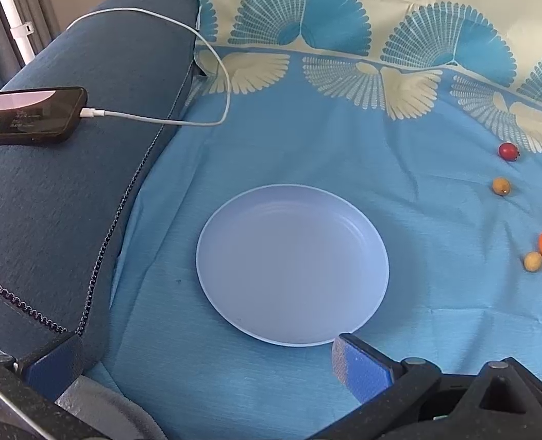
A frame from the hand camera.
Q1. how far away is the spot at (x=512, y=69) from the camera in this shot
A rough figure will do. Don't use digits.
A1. Five hundred seventy-eight millimetres

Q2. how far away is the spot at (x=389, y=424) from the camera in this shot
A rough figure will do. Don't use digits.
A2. Sixty-six millimetres

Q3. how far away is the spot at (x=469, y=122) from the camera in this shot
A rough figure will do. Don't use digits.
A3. Five hundred eighty-six millimetres

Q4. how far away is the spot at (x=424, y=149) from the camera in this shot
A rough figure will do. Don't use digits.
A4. Five hundred forty-two millimetres

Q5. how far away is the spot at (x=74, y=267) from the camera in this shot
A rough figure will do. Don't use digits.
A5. Three hundred five millimetres

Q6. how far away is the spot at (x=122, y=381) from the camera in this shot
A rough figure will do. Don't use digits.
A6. Three hundred fifteen millimetres

